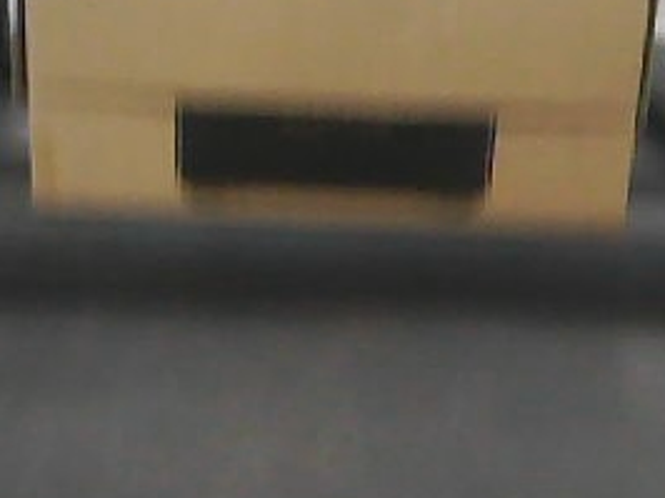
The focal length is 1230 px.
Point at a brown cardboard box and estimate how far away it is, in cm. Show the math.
Pixel: (148, 28)
Edges: (31, 62), (638, 86)
Apparent span = √((638 − 31)² + (86 − 62)²) = 607 px
Actual span ≈ 46.0 cm
Depth = focal length × actual span ÷ apparent span = 1230 × 46.0 ÷ 607 = 93.2 cm
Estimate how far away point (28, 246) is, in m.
0.955
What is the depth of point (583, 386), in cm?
87.7
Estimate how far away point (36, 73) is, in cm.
93.0
